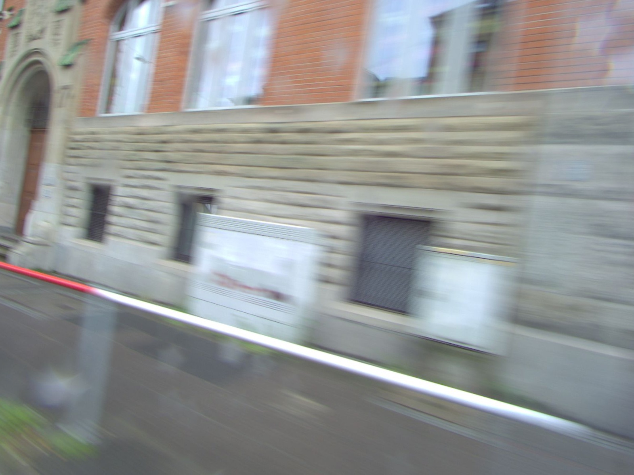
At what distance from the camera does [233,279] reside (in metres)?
5.47

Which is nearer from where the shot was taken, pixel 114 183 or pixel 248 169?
pixel 248 169

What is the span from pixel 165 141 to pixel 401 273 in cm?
506

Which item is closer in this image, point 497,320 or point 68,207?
point 497,320

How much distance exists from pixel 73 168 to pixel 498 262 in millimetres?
9049

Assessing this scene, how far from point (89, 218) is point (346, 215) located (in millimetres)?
6672

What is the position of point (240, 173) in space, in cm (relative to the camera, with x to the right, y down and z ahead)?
(-127, -102, 641)

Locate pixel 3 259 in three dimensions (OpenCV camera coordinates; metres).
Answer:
(-7.75, 0.53, 9.24)

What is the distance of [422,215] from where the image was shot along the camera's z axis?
498 centimetres

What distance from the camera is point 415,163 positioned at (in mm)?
5059

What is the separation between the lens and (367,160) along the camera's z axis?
212 inches

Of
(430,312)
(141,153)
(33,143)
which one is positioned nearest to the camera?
(430,312)

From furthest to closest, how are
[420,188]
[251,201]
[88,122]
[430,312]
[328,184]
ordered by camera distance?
[88,122] > [251,201] > [328,184] > [420,188] > [430,312]

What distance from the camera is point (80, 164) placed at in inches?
342

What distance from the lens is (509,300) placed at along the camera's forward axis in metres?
4.27

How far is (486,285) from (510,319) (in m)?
0.48

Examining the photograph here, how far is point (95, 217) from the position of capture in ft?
28.4

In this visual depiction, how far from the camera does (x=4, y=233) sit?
10.9 m

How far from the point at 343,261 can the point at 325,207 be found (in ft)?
2.59

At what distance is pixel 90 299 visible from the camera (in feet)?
22.0

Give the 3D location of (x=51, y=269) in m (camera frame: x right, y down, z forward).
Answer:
(-6.16, 0.72, 8.73)

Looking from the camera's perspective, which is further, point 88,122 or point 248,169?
point 88,122

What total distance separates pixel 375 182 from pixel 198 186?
128 inches
